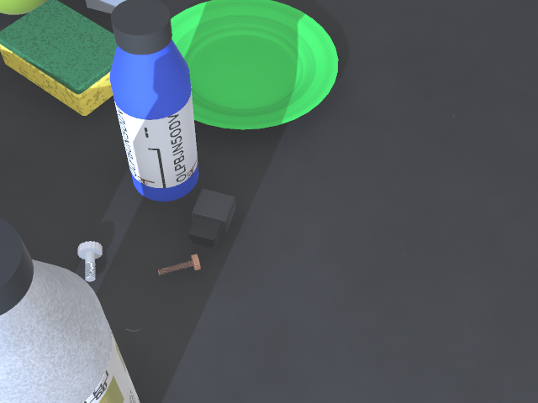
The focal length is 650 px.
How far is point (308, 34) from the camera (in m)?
0.51
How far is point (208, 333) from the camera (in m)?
0.38
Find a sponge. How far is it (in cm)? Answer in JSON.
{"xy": [62, 54], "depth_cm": 46.6}
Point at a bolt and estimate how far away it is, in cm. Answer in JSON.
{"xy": [89, 257], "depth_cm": 39.3}
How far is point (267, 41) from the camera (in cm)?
51.8
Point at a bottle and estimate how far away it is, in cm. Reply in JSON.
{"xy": [153, 101], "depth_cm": 35.4}
